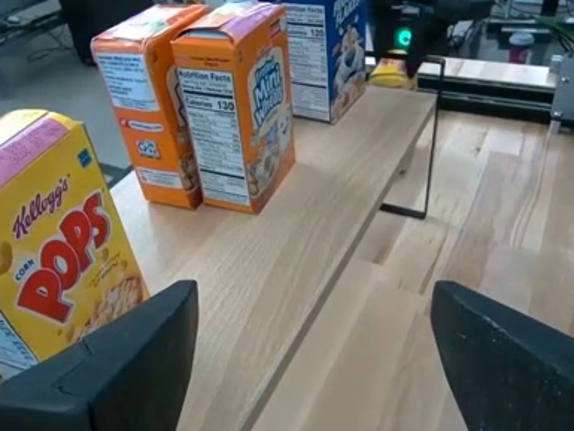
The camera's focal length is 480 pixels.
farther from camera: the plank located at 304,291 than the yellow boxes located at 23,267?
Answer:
Yes.
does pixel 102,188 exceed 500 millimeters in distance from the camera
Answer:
No.
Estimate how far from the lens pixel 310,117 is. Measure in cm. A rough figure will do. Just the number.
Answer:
41
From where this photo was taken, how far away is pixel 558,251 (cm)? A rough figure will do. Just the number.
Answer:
48
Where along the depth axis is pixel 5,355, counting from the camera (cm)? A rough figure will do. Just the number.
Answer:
20
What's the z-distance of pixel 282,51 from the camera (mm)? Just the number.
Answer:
311
